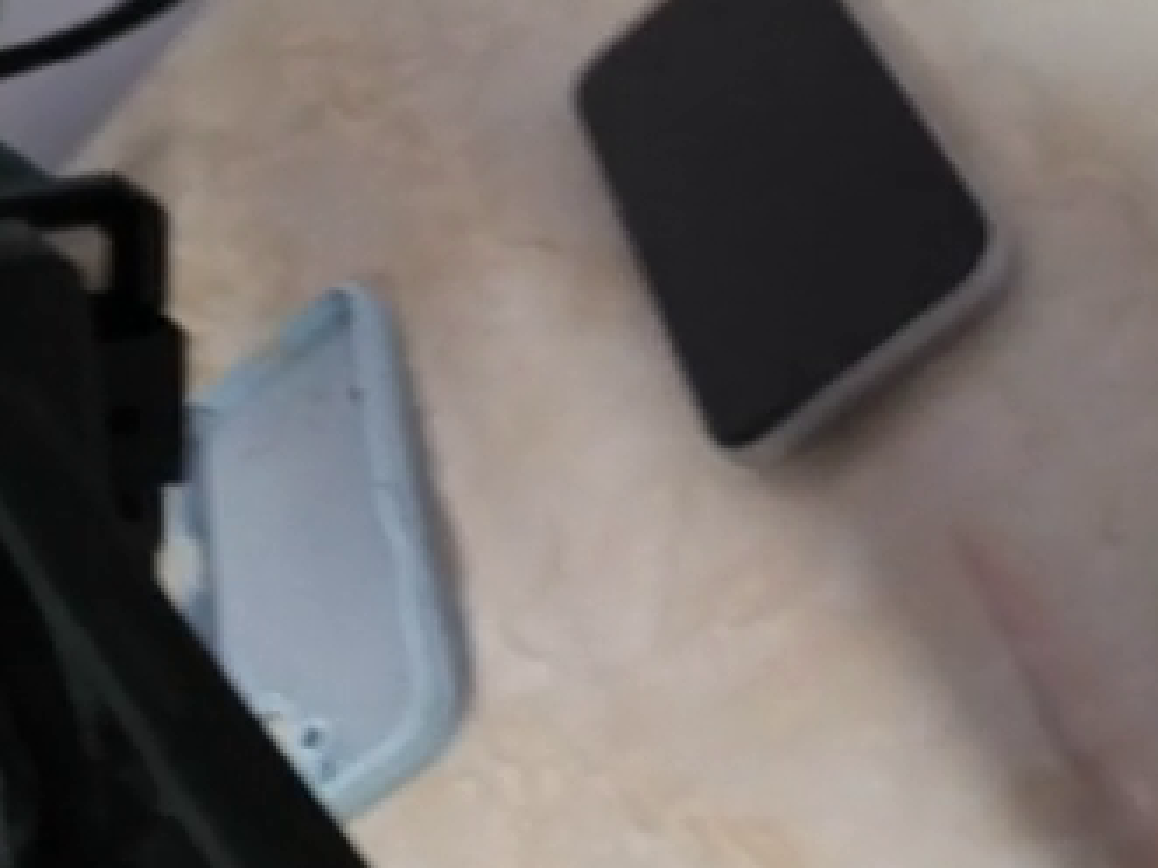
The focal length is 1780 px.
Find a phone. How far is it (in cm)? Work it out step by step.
Position in the image: (813, 243)
Opposite edges: (645, 272), (907, 97)
Apparent span = sqrt((907 - 645)^2 + (272 - 97)^2) = 315 px
Actual span: about 6.9 cm
Distance = focal length * actual span / apparent span = 1780 * 6.9 / 315 = 39.0 cm
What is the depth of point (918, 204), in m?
0.343
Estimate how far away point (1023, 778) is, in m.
0.293
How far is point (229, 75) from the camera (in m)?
0.589
